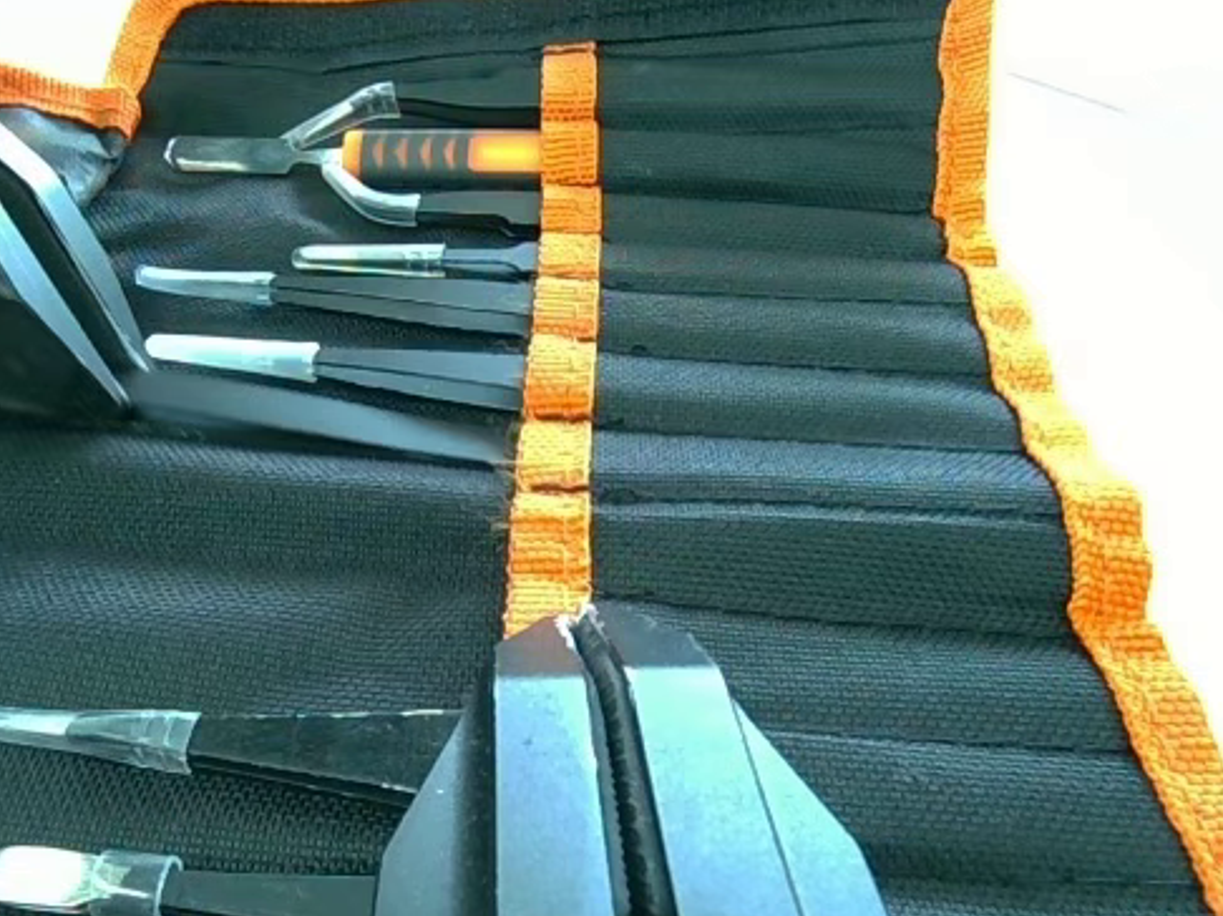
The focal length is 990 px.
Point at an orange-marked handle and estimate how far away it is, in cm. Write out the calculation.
Location: (401, 159)
Opposite edges: (343, 159), (539, 159)
Span in pixels = 539 - 343 = 196 px
True span ≈ 3.5 cm
Distance from the camera = focal length · true span / span in pixels = 990 · 3.5 / 196 = 17.7 cm
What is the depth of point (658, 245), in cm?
16.8
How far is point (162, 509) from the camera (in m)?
0.136
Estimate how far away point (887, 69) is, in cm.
18.3
